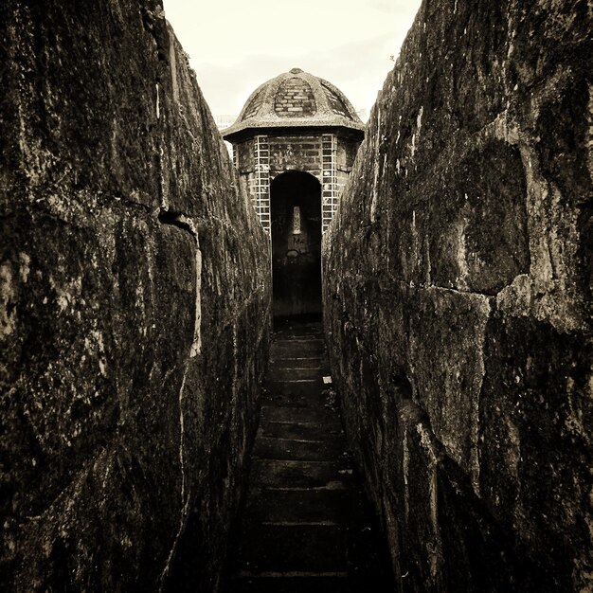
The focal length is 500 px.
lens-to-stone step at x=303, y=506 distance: 8.7 feet
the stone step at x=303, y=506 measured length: 1.9 feet
